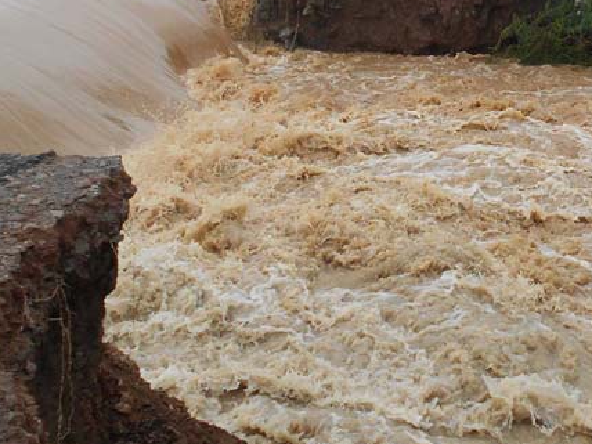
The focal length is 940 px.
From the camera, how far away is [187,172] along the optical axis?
6.84 m

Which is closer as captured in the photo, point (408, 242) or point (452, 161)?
point (408, 242)

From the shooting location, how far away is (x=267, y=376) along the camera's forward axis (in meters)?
4.49

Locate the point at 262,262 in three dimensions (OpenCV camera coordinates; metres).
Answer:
(-0.19, 0.23, 5.62)

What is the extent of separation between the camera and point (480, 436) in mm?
4045

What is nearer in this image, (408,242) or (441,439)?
(441,439)

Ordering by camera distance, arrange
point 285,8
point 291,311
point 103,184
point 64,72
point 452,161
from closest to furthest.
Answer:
1. point 103,184
2. point 291,311
3. point 452,161
4. point 64,72
5. point 285,8

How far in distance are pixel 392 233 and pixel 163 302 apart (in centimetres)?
142

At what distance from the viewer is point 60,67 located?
27.1 ft

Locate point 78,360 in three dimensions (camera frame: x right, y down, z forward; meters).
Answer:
(-0.63, 0.41, 2.96)

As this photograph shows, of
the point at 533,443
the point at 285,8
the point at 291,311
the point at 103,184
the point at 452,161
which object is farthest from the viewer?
the point at 285,8

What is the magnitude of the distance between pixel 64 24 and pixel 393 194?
14.2 ft

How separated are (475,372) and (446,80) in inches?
198

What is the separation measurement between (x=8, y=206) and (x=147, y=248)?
2.67 metres

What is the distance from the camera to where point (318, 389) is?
14.4 feet

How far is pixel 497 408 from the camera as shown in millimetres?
4150

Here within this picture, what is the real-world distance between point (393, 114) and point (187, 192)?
7.42ft

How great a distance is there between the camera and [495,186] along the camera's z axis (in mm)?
6407

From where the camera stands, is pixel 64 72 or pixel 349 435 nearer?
pixel 349 435

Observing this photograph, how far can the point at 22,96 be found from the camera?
24.8 feet

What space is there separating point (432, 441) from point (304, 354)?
883 mm

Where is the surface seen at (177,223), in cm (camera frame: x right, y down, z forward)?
(-73, 0, 611)

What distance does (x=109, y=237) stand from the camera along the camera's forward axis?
124 inches
